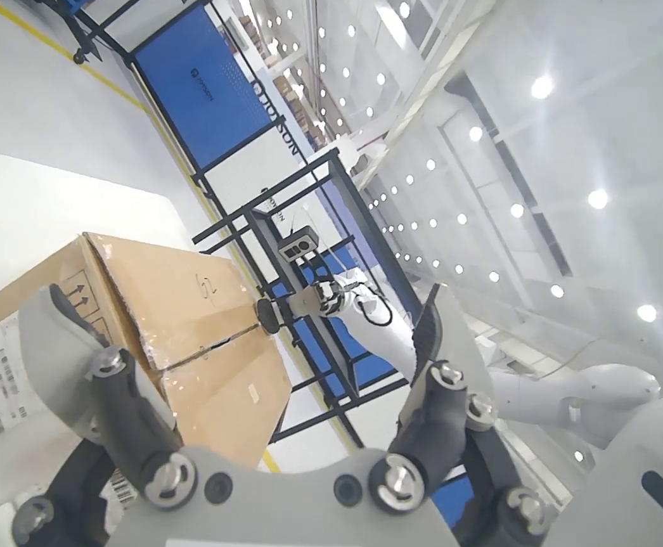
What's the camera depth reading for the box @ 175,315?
0.25 m
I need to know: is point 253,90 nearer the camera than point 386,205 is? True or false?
true
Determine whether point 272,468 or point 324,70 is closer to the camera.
point 272,468
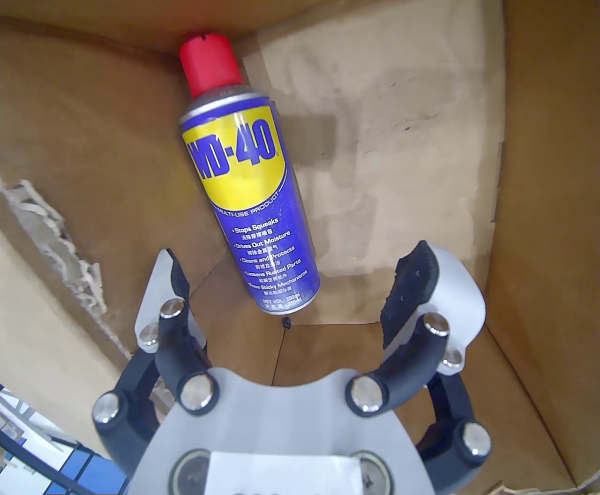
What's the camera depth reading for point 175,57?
0.15 m
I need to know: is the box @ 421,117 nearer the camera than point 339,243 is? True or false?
true
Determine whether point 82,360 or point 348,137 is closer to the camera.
point 82,360
